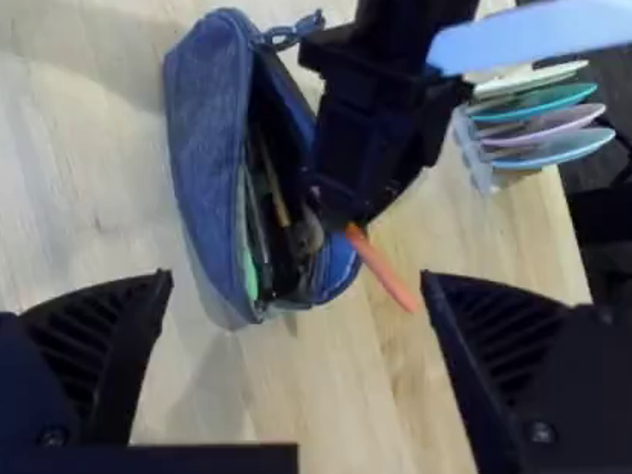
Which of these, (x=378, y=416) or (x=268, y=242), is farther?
(x=378, y=416)

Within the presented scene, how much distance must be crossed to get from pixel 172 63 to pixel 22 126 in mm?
118

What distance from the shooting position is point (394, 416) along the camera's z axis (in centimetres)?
51.4

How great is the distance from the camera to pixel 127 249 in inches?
16.00

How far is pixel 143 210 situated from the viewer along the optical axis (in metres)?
0.416

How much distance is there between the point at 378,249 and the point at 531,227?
0.219 metres

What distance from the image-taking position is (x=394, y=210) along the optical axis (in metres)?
0.541

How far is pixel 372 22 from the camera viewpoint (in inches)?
10.05

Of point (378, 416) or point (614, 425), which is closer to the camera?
point (614, 425)

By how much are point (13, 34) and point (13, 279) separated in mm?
171

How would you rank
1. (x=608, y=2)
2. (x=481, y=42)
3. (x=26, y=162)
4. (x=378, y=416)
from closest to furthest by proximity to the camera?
(x=608, y=2), (x=481, y=42), (x=26, y=162), (x=378, y=416)

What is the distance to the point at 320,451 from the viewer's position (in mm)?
471

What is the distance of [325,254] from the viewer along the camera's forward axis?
0.430m

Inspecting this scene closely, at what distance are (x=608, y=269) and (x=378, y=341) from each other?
6.643 feet

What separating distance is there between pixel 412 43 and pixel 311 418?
1.078ft

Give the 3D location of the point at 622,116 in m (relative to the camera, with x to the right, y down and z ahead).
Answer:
(1.302, -0.513, 2.444)

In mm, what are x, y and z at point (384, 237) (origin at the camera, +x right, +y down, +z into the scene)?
(64, 1, 532)

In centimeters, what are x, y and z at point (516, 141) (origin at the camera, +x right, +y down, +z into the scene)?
(18.7, -9.0, 53.4)

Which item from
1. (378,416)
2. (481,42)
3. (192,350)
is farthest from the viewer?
(378,416)

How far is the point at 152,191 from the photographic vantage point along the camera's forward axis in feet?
1.380

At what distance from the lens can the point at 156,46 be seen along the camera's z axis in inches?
17.15

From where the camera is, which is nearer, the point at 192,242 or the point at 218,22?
the point at 218,22
